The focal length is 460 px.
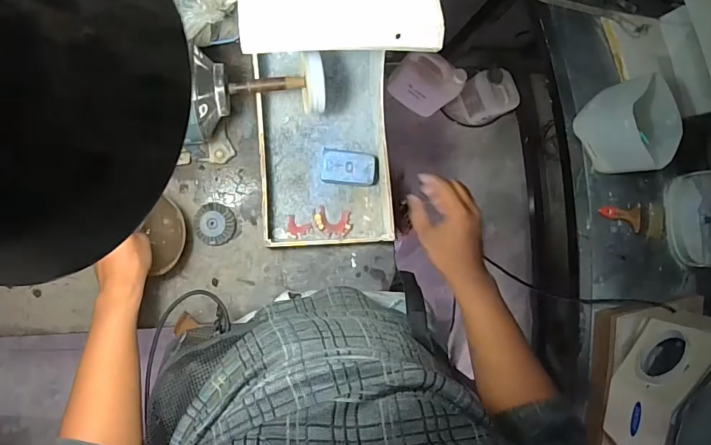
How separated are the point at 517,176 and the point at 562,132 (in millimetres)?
671

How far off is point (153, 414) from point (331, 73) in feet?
1.80

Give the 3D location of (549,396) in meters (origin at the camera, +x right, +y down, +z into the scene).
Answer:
(0.232, 0.184, 0.457)

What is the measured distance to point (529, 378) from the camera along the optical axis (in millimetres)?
466

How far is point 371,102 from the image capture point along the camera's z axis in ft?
2.33

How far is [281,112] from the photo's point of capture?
68.5 centimetres

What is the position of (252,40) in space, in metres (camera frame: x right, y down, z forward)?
(-0.083, -0.163, 0.376)

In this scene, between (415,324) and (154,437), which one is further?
(415,324)

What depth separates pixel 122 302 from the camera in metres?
0.45

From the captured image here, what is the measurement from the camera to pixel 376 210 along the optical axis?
71.5 centimetres

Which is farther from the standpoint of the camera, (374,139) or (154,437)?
(374,139)

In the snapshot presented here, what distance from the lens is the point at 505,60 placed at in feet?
4.57

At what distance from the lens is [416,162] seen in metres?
1.61

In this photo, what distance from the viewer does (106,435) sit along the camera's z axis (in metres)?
0.37

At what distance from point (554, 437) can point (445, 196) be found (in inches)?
12.66

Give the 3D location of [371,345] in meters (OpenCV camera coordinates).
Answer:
(0.016, 0.108, 0.396)

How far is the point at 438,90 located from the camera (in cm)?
129.0

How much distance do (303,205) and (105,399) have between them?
407mm

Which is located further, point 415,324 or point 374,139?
point 374,139

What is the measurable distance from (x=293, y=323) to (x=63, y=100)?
356mm

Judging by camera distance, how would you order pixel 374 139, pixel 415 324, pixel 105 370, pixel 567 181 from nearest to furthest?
pixel 105 370
pixel 415 324
pixel 374 139
pixel 567 181

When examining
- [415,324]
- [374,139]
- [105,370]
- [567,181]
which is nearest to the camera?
[105,370]

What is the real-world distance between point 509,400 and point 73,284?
0.66 m
